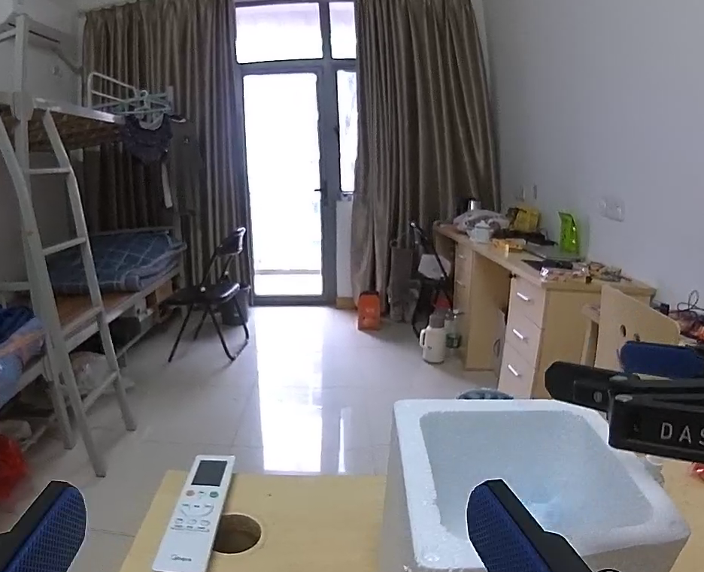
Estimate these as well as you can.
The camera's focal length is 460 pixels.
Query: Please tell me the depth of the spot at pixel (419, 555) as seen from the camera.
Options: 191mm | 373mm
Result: 191mm
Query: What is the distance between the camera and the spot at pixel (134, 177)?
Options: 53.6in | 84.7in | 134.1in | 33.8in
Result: 134.1in
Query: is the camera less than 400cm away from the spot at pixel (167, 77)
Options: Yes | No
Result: Yes
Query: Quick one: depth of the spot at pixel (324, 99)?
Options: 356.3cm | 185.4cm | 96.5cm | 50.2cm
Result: 356.3cm
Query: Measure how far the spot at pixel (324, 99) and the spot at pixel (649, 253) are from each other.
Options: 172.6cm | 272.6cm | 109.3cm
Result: 272.6cm
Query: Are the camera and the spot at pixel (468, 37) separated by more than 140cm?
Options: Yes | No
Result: Yes
